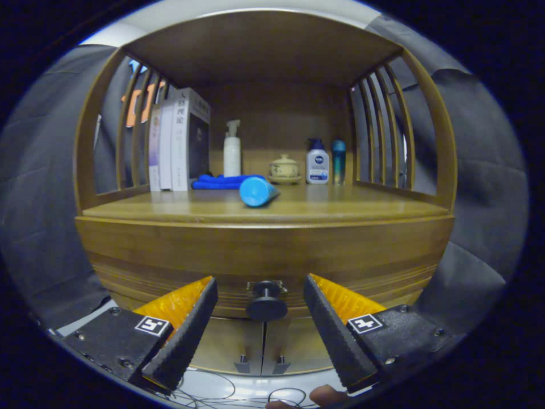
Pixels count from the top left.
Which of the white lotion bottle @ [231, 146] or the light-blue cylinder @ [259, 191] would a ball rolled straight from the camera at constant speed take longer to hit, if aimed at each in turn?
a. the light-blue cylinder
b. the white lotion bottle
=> b. the white lotion bottle
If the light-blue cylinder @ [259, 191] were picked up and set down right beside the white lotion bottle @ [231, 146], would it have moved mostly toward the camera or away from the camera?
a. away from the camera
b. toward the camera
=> a. away from the camera
